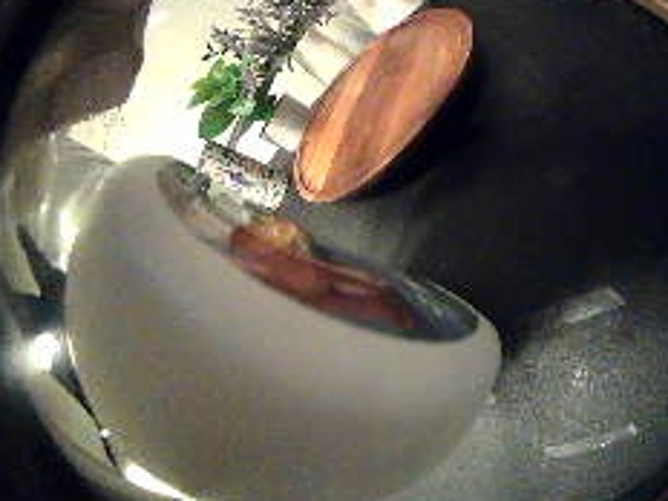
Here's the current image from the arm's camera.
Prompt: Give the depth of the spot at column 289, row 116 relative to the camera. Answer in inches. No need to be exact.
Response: 13 inches

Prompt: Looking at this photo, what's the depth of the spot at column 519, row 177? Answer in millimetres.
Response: 90 millimetres

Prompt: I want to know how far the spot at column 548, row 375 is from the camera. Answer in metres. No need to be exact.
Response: 0.06 metres

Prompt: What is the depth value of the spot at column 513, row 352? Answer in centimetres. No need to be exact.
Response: 8 centimetres

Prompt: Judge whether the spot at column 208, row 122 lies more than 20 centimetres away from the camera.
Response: yes

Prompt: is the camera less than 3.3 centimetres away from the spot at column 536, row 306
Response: no

